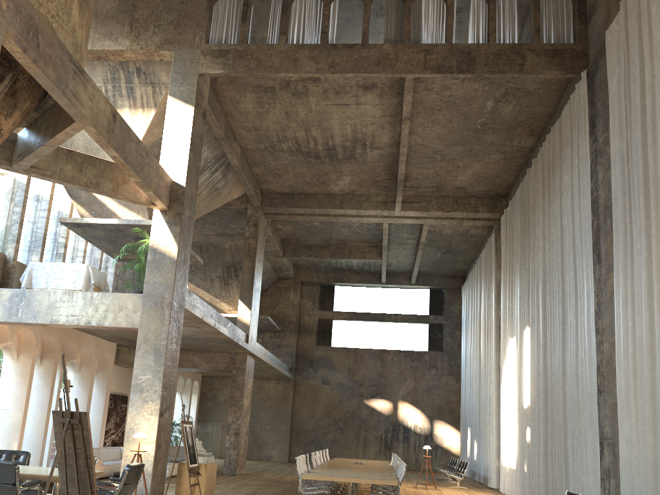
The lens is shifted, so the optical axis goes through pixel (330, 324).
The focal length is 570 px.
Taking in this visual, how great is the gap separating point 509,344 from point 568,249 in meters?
5.14

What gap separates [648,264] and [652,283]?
285mm

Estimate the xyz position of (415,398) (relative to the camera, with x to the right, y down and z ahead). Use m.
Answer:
(4.05, 3.53, 26.86)

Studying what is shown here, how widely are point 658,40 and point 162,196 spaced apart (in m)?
8.63

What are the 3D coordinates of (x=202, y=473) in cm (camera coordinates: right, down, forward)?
(-255, 297, 1128)

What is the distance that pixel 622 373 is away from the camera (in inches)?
343

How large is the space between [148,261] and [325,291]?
17299mm

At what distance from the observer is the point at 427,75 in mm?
11619

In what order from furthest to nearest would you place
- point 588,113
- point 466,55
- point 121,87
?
1. point 121,87
2. point 466,55
3. point 588,113

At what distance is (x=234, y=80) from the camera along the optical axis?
43.1 ft

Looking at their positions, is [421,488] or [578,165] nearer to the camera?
[578,165]

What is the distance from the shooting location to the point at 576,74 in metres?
11.3

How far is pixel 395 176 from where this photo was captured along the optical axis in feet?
57.4

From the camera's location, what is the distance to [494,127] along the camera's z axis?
1445 centimetres

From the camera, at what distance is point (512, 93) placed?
42.6ft

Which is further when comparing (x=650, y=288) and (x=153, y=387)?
(x=153, y=387)

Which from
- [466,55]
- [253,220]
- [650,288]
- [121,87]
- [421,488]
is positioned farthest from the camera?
[253,220]

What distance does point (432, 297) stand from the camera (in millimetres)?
27726

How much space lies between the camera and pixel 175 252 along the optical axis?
11262 millimetres

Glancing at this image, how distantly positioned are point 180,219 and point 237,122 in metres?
4.81

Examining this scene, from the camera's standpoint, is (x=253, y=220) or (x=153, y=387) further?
(x=253, y=220)

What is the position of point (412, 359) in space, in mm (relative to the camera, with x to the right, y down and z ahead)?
(3950, 1724, 27223)

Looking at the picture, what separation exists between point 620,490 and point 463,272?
61.8 ft
